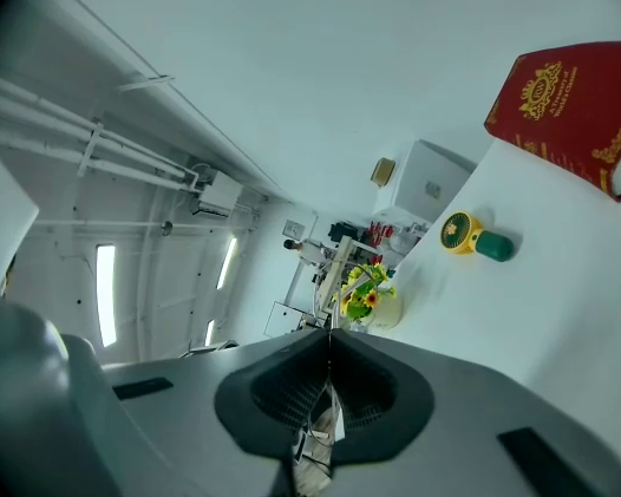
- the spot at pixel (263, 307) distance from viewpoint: 5.13 m
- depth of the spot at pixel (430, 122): 0.43 m
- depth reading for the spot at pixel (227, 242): 4.59 m
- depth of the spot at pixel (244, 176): 3.39 m
